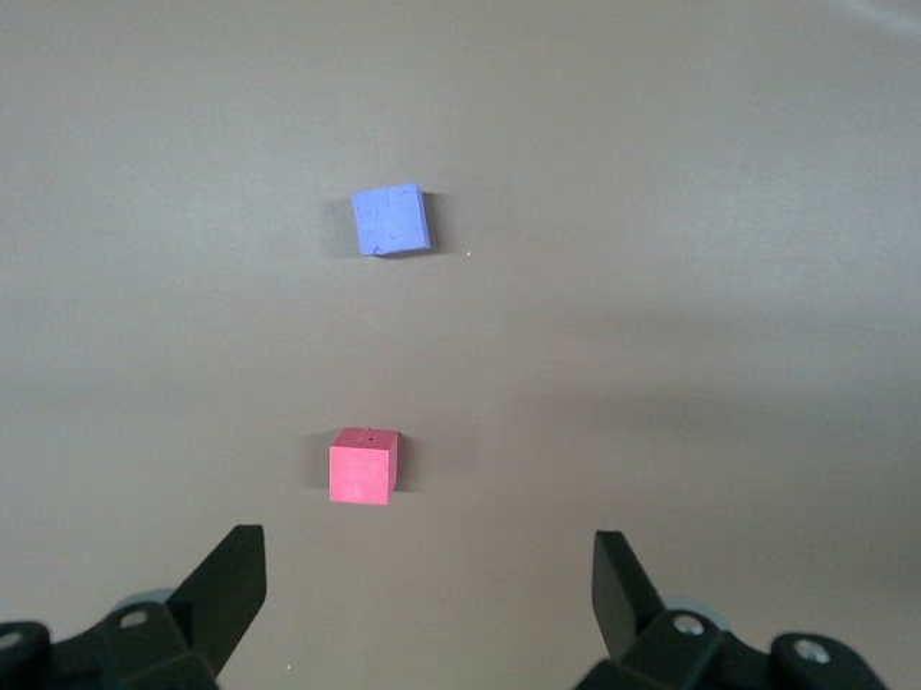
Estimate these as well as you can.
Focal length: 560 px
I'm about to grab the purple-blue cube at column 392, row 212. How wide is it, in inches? approx. 2.5 inches
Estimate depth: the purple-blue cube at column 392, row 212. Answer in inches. approx. 20.4 inches
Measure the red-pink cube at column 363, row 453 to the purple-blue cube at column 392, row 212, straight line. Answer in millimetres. approx. 237 millimetres
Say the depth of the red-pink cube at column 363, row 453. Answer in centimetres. approx. 55.7 centimetres
